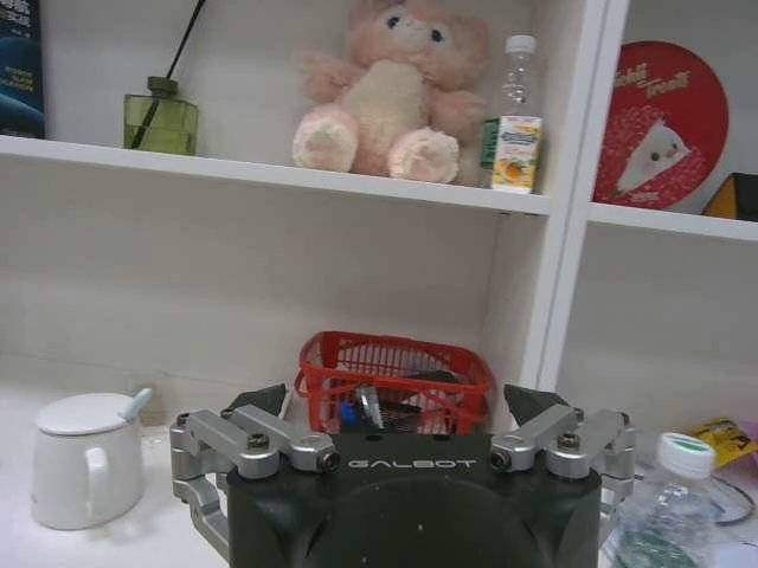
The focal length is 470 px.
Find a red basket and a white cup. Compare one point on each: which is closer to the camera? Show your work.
Red basket: pixel (385, 363), depth ≈ 72.4 cm
White cup: pixel (88, 482), depth ≈ 40.3 cm
Comparison: 40.3 < 72.4
Closer: white cup
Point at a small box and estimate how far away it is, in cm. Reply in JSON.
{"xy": [21, 101], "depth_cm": 65.9}
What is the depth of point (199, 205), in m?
0.71
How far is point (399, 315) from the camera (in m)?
0.72
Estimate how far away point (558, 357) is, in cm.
48.0
